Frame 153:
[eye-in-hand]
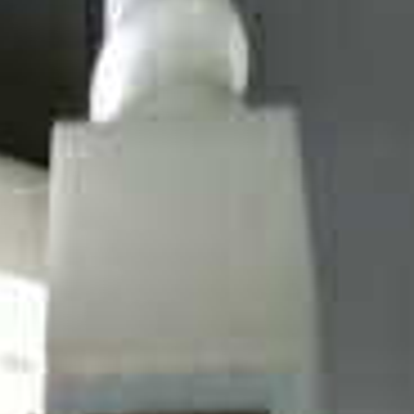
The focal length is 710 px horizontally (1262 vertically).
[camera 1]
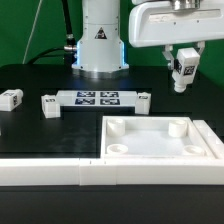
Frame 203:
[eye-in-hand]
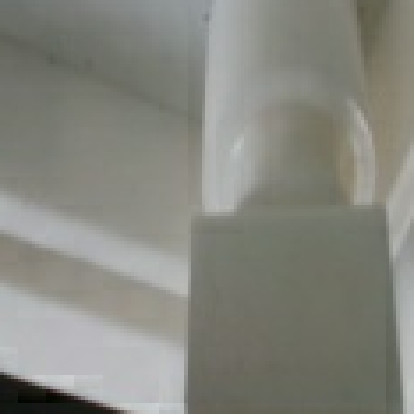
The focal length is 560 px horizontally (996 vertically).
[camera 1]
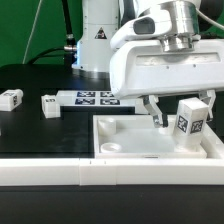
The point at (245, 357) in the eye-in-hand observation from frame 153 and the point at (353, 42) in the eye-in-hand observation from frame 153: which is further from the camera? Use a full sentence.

The point at (353, 42) in the eye-in-hand observation from frame 153 is further away.

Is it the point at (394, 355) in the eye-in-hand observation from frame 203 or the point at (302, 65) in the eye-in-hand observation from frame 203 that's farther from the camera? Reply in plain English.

Looks like the point at (302, 65) in the eye-in-hand observation from frame 203.

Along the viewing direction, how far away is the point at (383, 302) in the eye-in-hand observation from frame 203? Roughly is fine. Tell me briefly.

0.08 metres, roughly.

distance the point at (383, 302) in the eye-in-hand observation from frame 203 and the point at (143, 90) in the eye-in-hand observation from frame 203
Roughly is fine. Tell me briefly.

It comes to 0.07 metres.

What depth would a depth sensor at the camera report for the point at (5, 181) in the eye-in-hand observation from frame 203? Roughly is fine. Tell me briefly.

That's 0.12 metres.

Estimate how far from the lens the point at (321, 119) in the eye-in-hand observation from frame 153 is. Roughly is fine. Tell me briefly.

Approximately 0.21 metres.

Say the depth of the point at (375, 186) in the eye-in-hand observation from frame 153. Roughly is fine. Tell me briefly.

Its depth is about 0.22 metres.

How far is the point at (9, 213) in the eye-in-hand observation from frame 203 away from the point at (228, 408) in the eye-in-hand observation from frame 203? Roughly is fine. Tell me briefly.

My estimate is 0.06 metres.

